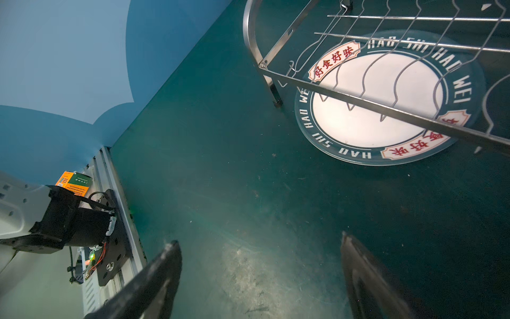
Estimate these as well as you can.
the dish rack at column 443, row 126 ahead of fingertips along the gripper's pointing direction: 0.058 m.
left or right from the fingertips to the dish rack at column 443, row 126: Right.
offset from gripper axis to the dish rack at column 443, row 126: Right by 0.137 m, up by 0.040 m.
